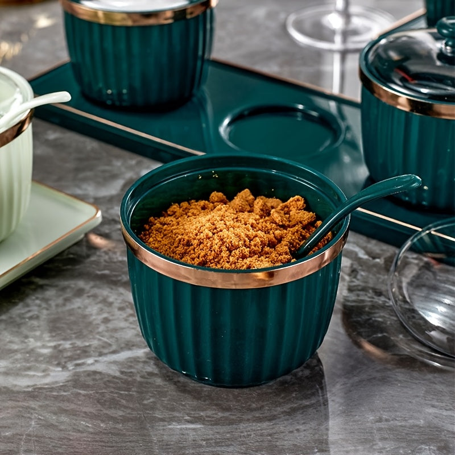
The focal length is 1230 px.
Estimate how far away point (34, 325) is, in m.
0.573
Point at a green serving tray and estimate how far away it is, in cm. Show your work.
Pixel: (246, 131)
Endpoints: (33, 79), (448, 216)
Apparent span = sqrt((448 - 33)**2 + (216 - 79)**2) = 437 px
Real span ~ 25.9 cm
Depth = focal length * real span / apparent span = 1230 * 25.9 / 437 = 72.9 cm
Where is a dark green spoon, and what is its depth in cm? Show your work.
Pixel: (356, 203)
Endpoints: (293, 255), (412, 174)
Apparent span = sqrt((412 - 293)**2 + (255 - 174)**2) = 144 px
Real span ~ 6.0 cm
Depth = focal length * real span / apparent span = 1230 * 6.0 / 144 = 51.2 cm
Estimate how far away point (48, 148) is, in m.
0.726
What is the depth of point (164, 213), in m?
0.553
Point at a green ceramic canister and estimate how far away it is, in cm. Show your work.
Pixel: (226, 298)
Endpoints: (209, 155), (252, 384)
Apparent span = sqrt((252 - 209)**2 + (384 - 155)**2) = 233 px
Real span ~ 9.7 cm
Depth = focal length * real span / apparent span = 1230 * 9.7 / 233 = 51.2 cm
